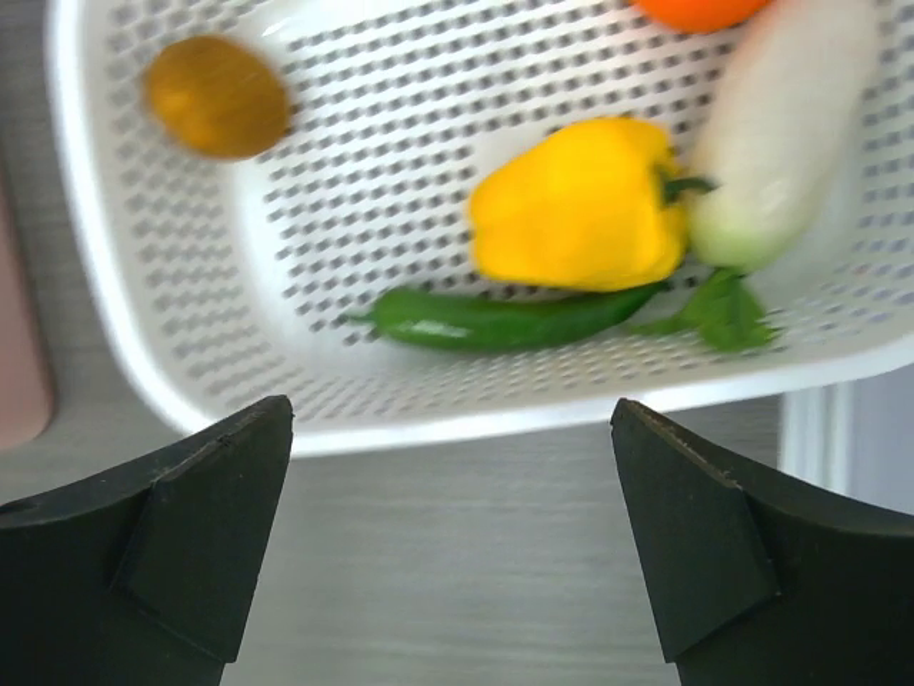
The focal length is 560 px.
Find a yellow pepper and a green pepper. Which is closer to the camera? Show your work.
Yellow pepper: pixel (586, 213), depth ≈ 21.8 cm
Green pepper: pixel (407, 315), depth ≈ 27.1 cm
Comparison: 21.8 < 27.1
Answer: yellow pepper
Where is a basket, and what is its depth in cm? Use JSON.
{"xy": [226, 270], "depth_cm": 29.5}
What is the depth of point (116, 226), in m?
0.240
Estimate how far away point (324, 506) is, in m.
0.324
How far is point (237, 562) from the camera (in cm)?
11.4
